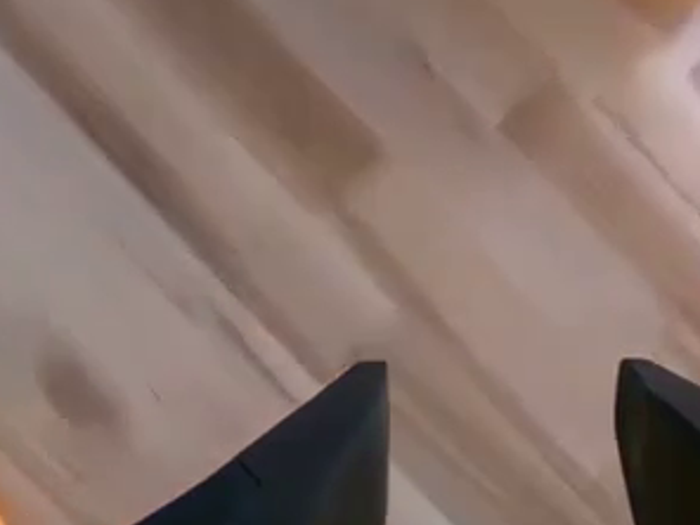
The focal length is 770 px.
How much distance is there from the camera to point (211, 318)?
0.999 ft

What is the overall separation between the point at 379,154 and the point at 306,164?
3.1 centimetres

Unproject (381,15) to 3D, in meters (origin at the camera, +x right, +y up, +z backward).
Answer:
(0.015, 0.110, -0.341)

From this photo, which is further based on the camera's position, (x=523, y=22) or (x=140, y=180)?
(x=523, y=22)

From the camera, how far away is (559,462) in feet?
1.00

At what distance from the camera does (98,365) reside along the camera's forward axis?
0.974ft

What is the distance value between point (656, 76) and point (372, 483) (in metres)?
0.32

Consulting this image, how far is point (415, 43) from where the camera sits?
340 millimetres

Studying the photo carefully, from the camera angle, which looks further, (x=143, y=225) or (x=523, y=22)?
(x=523, y=22)

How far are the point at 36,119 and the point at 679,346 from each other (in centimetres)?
28.1

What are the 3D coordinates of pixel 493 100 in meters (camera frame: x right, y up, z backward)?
(0.065, 0.073, -0.338)

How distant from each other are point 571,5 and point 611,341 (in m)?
0.16

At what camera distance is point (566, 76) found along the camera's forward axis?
0.34 meters

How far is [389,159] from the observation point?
1.072 feet

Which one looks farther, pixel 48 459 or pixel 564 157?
pixel 564 157

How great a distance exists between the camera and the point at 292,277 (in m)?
0.31

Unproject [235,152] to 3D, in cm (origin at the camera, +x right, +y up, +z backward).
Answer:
(-4.5, 4.5, -32.1)

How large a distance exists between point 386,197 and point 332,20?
0.08 m

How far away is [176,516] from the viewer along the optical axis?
0.07 metres

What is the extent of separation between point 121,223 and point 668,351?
232mm

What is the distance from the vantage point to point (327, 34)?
0.34m
